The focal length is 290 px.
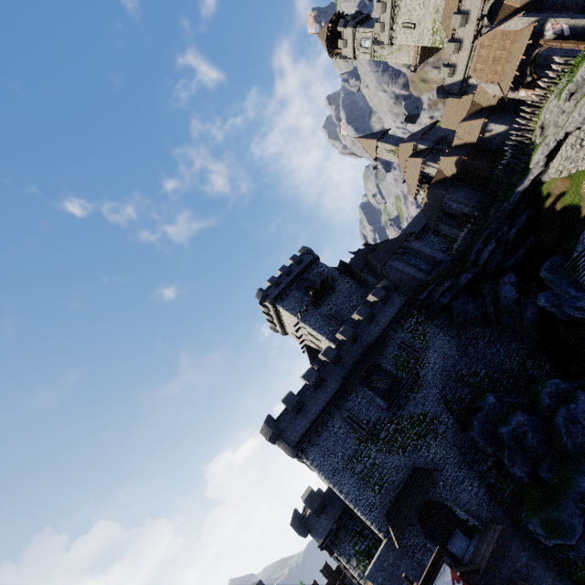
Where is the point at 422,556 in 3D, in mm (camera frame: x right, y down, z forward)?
(9372, 18975, 21047)

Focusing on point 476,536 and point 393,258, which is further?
point 393,258

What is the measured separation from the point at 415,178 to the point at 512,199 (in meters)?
18.8

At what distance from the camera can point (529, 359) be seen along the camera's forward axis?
26328mm

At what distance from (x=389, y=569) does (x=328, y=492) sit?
775cm

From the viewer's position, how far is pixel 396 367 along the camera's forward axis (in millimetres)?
28812

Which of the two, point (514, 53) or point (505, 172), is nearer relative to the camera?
point (514, 53)

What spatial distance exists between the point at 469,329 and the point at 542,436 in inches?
435

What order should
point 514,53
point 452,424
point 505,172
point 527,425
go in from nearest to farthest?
1. point 527,425
2. point 452,424
3. point 514,53
4. point 505,172

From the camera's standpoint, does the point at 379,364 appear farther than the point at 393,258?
No

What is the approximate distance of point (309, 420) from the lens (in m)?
27.0

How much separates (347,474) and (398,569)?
642 cm

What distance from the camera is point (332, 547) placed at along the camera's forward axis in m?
27.1

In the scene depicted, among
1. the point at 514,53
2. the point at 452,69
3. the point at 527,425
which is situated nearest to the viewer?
the point at 527,425

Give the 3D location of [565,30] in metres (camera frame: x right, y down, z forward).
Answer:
(23.60, -22.65, 25.30)

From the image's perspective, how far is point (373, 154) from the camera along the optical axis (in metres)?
54.0

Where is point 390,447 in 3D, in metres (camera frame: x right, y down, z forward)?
(8.44, 13.31, 25.12)

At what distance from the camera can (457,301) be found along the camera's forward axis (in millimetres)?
30469

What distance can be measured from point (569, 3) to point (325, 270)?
34.9 metres

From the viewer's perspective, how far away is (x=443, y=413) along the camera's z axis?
25.9 metres

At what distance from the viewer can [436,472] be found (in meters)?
23.7

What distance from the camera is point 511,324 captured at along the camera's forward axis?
2831 centimetres

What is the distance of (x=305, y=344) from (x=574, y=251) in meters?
32.8
